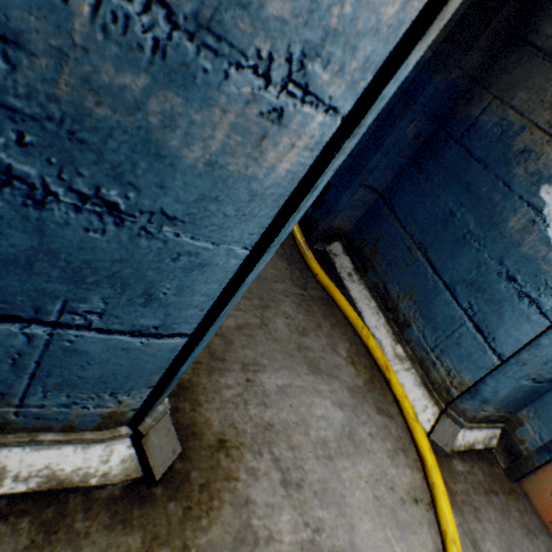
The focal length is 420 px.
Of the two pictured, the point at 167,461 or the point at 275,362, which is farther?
the point at 275,362

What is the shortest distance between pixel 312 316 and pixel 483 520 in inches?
56.7

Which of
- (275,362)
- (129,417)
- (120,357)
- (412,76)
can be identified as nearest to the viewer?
(120,357)

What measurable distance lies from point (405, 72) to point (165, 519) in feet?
4.66

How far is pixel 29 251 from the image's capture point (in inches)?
31.0

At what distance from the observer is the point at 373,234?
315 cm

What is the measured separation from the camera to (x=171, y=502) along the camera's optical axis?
1.42m

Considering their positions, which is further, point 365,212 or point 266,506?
point 365,212

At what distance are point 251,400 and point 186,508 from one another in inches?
22.0

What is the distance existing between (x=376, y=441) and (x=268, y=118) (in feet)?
6.20

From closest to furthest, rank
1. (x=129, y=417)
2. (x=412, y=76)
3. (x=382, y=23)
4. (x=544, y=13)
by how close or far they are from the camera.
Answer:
1. (x=382, y=23)
2. (x=129, y=417)
3. (x=544, y=13)
4. (x=412, y=76)

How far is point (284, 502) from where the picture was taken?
163cm

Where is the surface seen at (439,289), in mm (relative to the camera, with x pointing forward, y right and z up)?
(2591, 1038, -90)

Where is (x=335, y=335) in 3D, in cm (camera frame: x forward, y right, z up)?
(265, 38, -37)

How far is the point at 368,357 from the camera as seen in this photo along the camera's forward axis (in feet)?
8.79

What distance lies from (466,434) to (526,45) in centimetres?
237

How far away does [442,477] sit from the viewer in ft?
7.32

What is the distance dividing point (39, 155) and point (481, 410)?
244 cm

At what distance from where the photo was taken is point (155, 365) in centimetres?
115

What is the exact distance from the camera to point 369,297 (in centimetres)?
302

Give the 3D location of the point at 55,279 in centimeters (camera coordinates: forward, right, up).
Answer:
(85, -42, -1)

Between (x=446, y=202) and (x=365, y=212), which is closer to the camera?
(x=446, y=202)

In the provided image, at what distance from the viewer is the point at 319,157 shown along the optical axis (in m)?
0.83
